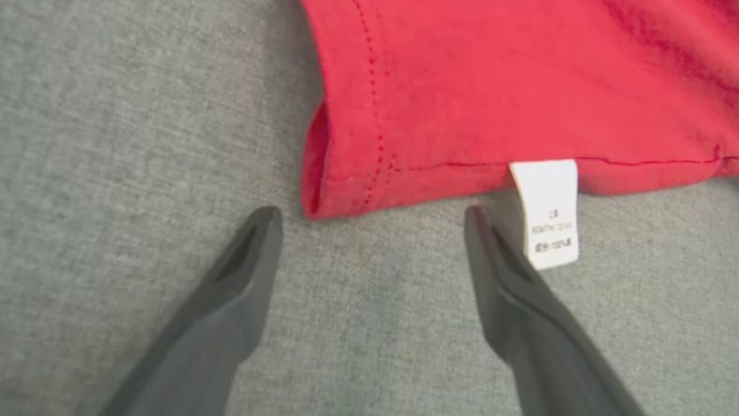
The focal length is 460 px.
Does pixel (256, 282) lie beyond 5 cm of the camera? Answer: yep
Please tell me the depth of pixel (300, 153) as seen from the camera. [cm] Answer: 11.0
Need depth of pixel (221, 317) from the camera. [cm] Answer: 7.6
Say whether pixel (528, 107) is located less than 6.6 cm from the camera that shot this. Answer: nope
